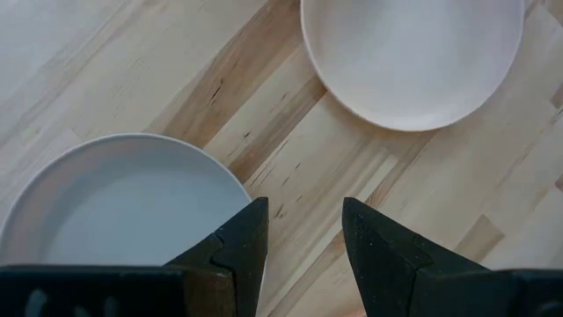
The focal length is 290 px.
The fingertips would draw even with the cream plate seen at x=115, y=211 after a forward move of 99 mm.
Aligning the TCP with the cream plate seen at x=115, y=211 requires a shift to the left.
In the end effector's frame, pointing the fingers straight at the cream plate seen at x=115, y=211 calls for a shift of 143 mm to the left and 58 mm down.
